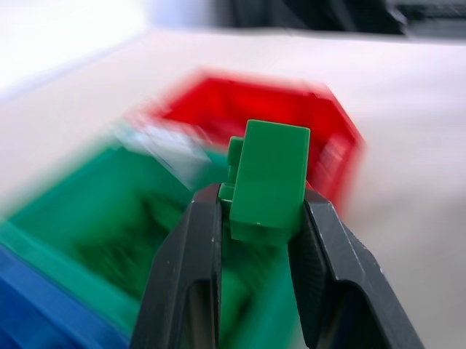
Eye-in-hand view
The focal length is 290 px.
At its longest, the small green studded plastic brick measures roughly 1.5in.
From the lens, the small green studded plastic brick is about 3.2in away.
